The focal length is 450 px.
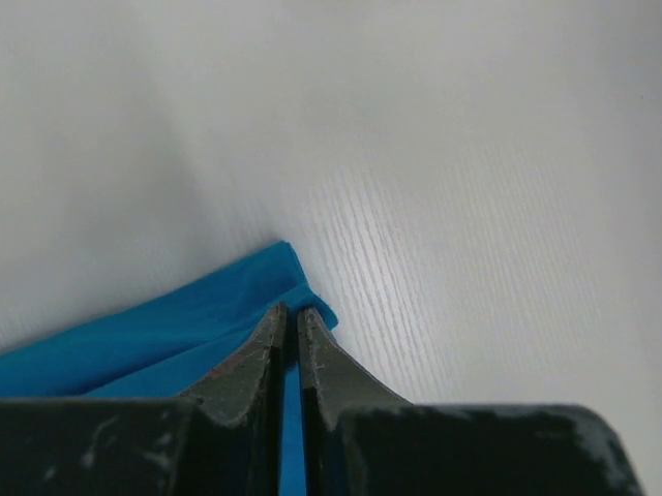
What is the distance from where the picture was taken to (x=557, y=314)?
271 millimetres

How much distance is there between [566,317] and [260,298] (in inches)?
7.15

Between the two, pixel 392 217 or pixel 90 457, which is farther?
pixel 392 217

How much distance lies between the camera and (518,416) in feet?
0.114

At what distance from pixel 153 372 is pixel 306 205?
0.118 meters

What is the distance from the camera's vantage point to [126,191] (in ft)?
0.758

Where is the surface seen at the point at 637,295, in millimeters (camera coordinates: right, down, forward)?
(184, 28, 278)

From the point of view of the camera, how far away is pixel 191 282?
23.9 cm

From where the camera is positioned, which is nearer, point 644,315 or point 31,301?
point 31,301

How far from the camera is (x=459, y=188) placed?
0.257 meters

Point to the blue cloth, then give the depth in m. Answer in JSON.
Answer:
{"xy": [177, 331], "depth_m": 0.227}

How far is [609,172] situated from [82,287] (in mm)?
306

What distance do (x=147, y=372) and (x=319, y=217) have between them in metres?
0.121

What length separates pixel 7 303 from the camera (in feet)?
0.741

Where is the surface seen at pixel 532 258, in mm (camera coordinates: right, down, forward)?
(116, 6, 267)

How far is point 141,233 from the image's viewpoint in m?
0.234

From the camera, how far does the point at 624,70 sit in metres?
0.267

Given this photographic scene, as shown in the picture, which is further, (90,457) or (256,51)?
(256,51)
